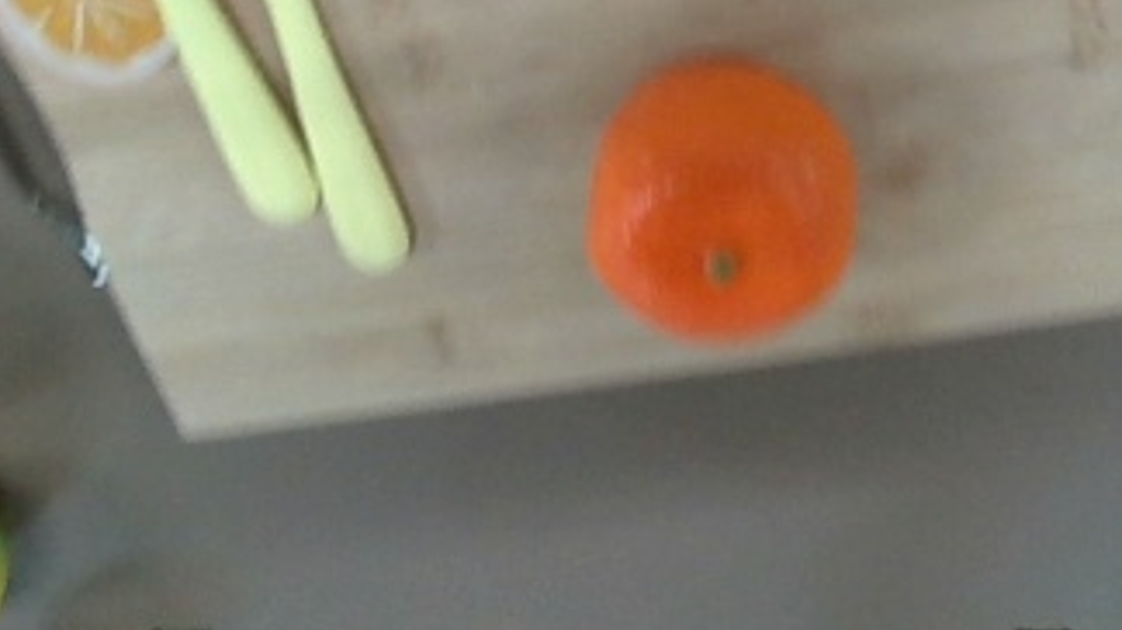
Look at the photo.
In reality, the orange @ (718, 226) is 68 mm wide.
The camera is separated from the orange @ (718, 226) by 335 mm.
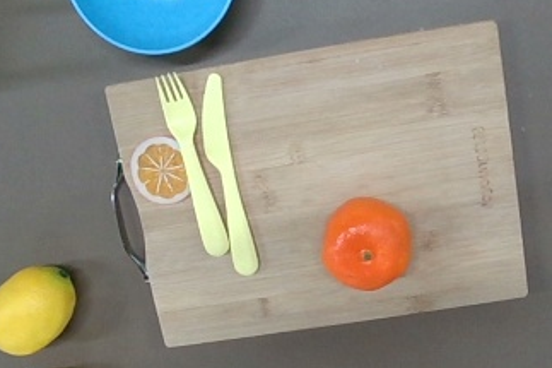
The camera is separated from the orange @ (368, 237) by 509 mm.
